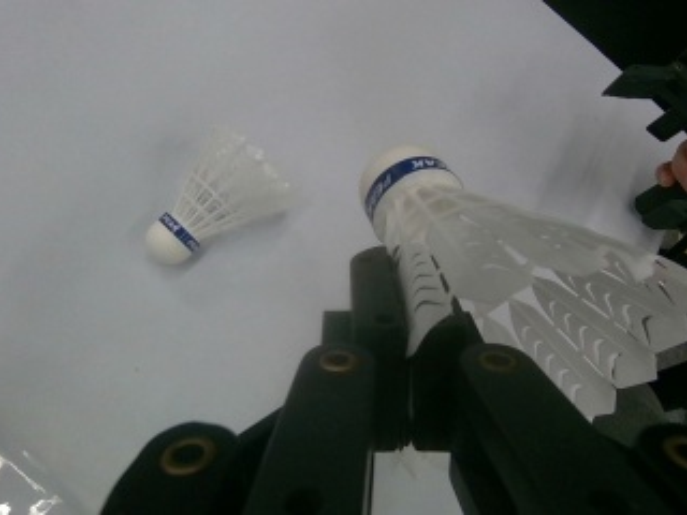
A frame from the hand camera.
Which is farther from the spot the photo was taken from, point <645, 146> or point <1, 101>?
a. point <1, 101>
b. point <645, 146>
-> b.
Say which is more distant from the camera: point <434, 368> or point <303, 275>.
a. point <303, 275>
b. point <434, 368>
-> a.
Which has more distance from the camera: point <406, 357> or point <232, 376>?
a. point <232, 376>
b. point <406, 357>
-> a.
How far away does point <108, 282> sit from the point where this was shot?
a. 37.7 centimetres
b. 25.1 centimetres
c. 16.7 centimetres
d. 56.6 centimetres
-> b.
Could you tell me how far apart point <232, 376> and point <108, 282> really are?
a. 4.8 centimetres
b. 14.9 centimetres
c. 2.7 centimetres
d. 8.4 centimetres
-> d.
Please compute the straight-line distance between point <1, 101> and point <303, 275>.
a. 101.6 centimetres
b. 34.0 centimetres
c. 19.7 centimetres
d. 58.8 centimetres
-> c.
distance point <645, 146> and point <406, 357>
a. 10.3 centimetres
b. 46.8 centimetres
c. 28.3 centimetres
d. 17.0 centimetres
-> b.
